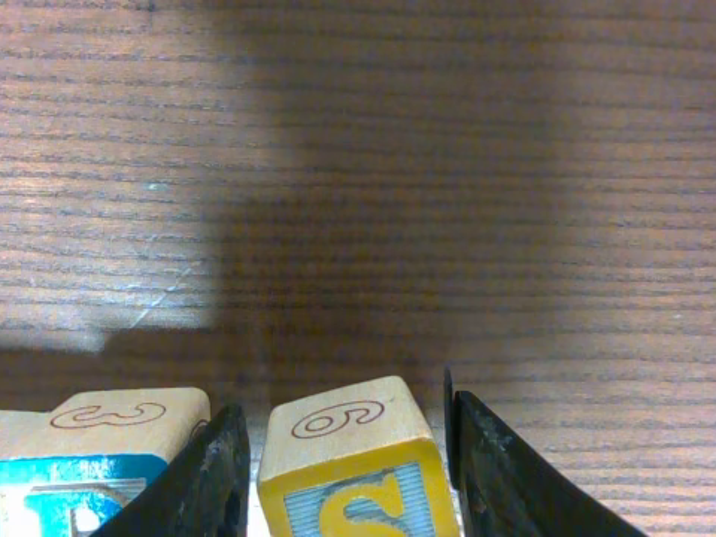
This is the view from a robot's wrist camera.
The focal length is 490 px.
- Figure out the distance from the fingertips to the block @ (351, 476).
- 0.019 m from the fingertips.
